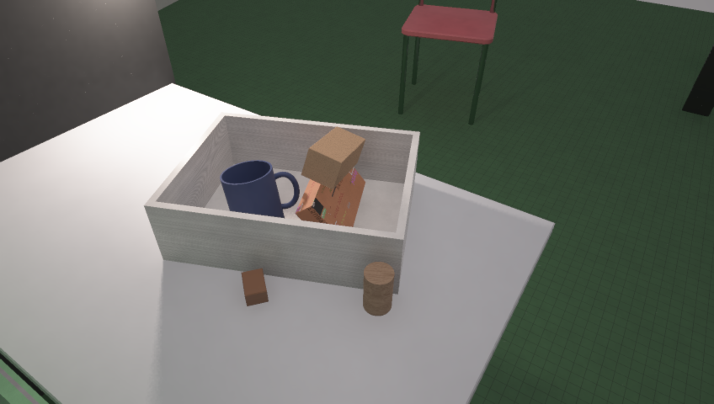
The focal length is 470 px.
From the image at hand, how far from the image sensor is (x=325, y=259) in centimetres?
73.1

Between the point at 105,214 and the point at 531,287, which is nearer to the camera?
the point at 105,214

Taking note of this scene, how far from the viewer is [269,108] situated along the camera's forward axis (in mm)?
2622

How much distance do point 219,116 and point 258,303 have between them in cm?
40.6

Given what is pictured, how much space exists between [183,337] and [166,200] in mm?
221

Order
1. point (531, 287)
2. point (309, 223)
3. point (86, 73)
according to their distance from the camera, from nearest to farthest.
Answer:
point (309, 223) < point (86, 73) < point (531, 287)

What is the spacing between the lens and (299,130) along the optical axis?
0.937 metres

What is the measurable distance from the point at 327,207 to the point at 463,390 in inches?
13.71

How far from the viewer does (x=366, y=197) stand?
36.83 inches

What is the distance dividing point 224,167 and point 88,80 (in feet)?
1.462

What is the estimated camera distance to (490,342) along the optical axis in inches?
26.94

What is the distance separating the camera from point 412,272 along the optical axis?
78.8 cm

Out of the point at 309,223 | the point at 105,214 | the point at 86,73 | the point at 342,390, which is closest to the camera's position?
the point at 342,390

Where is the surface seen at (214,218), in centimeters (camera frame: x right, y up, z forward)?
(-21.6, -2.5, 71.8)

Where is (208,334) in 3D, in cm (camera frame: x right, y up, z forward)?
(-21.6, -19.3, 69.1)

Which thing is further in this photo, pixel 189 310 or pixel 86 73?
pixel 86 73

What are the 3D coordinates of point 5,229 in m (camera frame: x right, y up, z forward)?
(-0.636, -0.050, 0.859)

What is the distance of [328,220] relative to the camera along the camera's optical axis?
78.0 cm

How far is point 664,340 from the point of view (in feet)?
4.872

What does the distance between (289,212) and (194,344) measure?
1.002 ft

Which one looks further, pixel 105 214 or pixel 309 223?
pixel 105 214

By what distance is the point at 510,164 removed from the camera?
2.222m

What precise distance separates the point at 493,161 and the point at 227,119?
1577 millimetres
